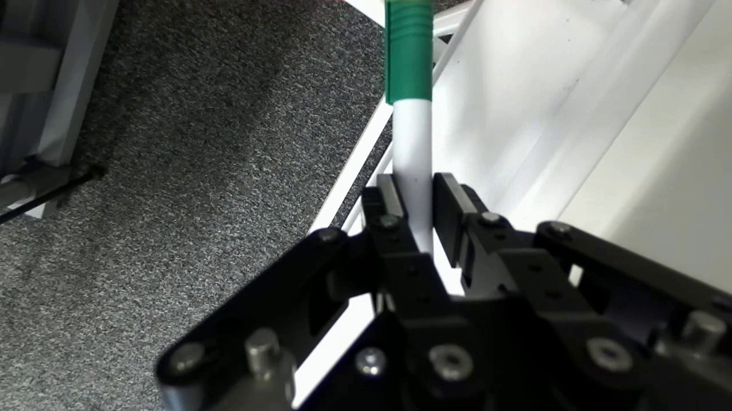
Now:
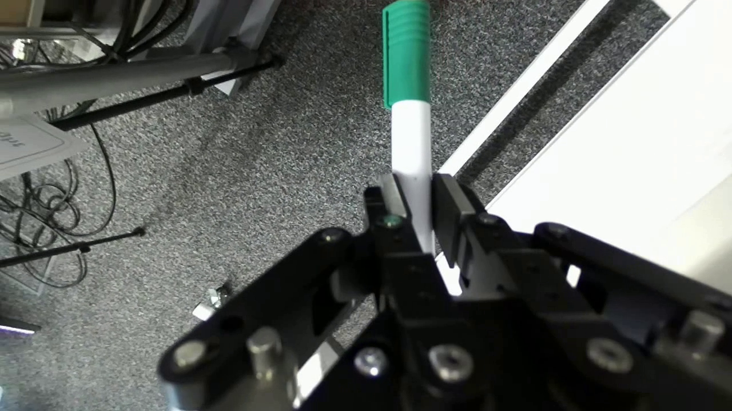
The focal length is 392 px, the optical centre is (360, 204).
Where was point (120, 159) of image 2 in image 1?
out of view
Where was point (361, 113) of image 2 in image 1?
[207, 209]
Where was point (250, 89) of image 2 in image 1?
[71, 205]
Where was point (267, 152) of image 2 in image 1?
[108, 267]
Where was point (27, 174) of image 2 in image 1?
out of view
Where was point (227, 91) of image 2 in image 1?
[38, 215]
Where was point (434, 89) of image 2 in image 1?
[278, 175]
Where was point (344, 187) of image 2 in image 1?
[207, 287]
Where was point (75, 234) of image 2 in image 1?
out of view
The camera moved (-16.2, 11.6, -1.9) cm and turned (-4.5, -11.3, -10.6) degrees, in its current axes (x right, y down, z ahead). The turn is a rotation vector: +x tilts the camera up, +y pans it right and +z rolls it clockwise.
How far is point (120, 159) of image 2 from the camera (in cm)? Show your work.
Same point in image 1: out of view, so can't triangulate
Estimated depth ≈ 109.6 cm
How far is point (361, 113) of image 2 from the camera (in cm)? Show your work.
Same point in image 1: (207, 209)
Lens distortion: small
Corrected for the turn = (207, 209) rotated by (4.5, 11.3, 10.6) degrees = (294, 159)
Parallax in x = 294 - 361 = -67 px
Pixels from centre = 294 - 360 = -66 px
Depth = (focal length * move right - pixels from centre * move ahead) / parallax = (392 * (-16.2) - (-66) * (-1.9)) / (-67) = (-6350.4 - 125.4) / (-67) = -6475.8 / (-67) = 96.7 cm
